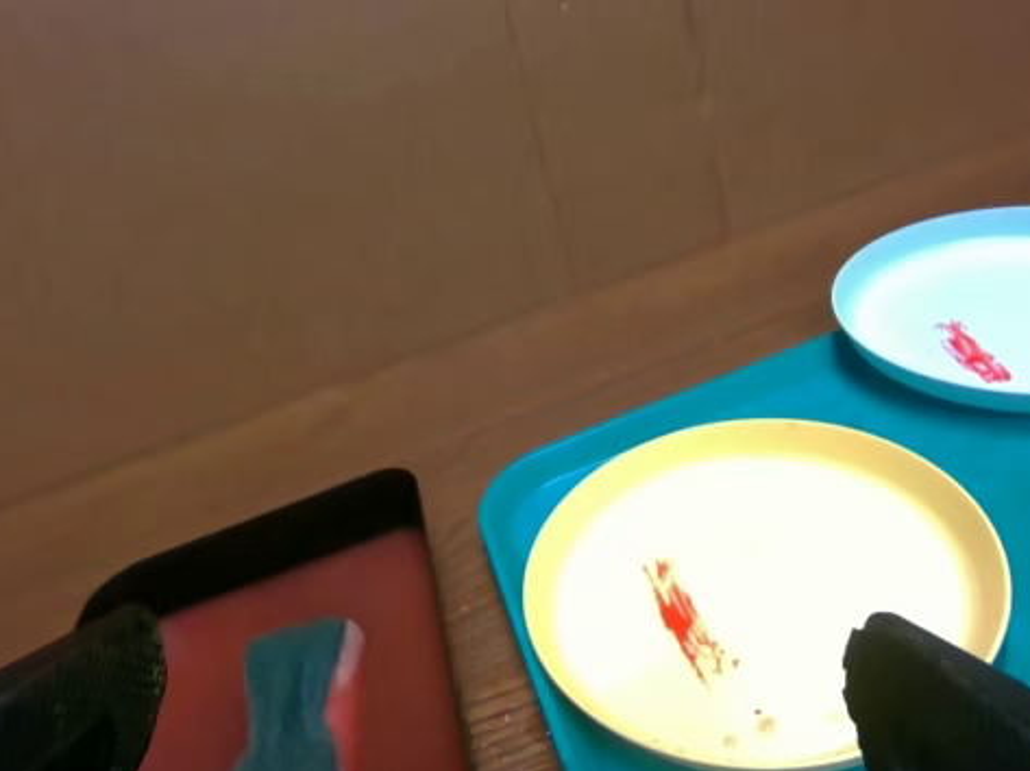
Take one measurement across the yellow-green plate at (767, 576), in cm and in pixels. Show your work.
Physical size ≈ 18.2 cm
Opposite edges: (523, 596), (1011, 596)
Size in the image = 1011 − 523 = 488 px
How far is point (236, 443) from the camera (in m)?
0.583
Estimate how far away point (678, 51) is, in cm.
57.6
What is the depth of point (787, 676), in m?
0.259
